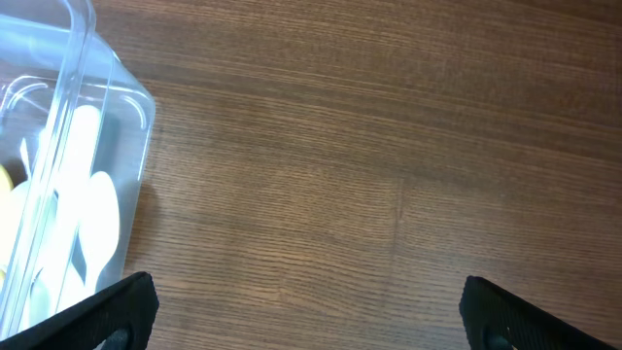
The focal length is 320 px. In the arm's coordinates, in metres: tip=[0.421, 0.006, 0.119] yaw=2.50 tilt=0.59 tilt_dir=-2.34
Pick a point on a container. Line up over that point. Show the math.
Container: pixel (68, 84)
Spot straight below the gripper: (293, 252)
Offset right in the picture ≈ -0.100 m
Offset up in the picture ≈ 0.077 m
Picture right, in the arm's axes = (cos(yaw), sin(yaw)) = (cos(2.50), sin(2.50)) = (-0.801, 0.598)
Picture up, in the arm's axes = (-sin(yaw), cos(yaw)) = (-0.598, -0.801)
Move = offset right × picture right + offset up × picture up = -0.100 × (-0.801, 0.598) + 0.077 × (-0.598, -0.801) = (0.034, -0.121) m
Target = tip + move = (0.421, 0.006) + (0.034, -0.121) = (0.455, -0.115) m
Length of the move = √(0.034² + (-0.121)²) = 0.126 m
Lined up before moving (within 0.02 m)? 0.126 ≥ 0.02, so no
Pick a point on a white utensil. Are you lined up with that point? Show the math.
White utensil: pixel (100, 214)
Spot straight below the gripper: (293, 252)
Offset right in the picture ≈ -0.124 m
Offset up in the picture ≈ 0.024 m
Picture right, in the arm's axes = (cos(yaw), sin(yaw)) = (cos(2.50), sin(2.50)) = (-0.801, 0.598)
Picture up, in the arm's axes = (-sin(yaw), cos(yaw)) = (-0.598, -0.801)
Move = offset right × picture right + offset up × picture up = -0.124 × (-0.801, 0.598) + 0.024 × (-0.598, -0.801) = (0.085, -0.093) m
Target = tip + move = (0.421, 0.006) + (0.085, -0.093) = (0.506, -0.087) m
Length of the move = √(0.085² + (-0.093)²) = 0.126 m
Lined up (within 0.02 m)? 0.126 ≥ 0.02, so no
